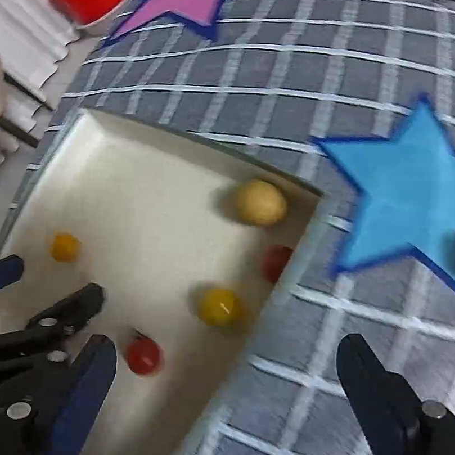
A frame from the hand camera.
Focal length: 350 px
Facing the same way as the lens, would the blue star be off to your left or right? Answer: right
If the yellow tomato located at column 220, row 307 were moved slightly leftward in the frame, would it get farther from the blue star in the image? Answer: yes
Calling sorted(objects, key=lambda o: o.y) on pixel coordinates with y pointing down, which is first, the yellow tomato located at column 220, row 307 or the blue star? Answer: the blue star
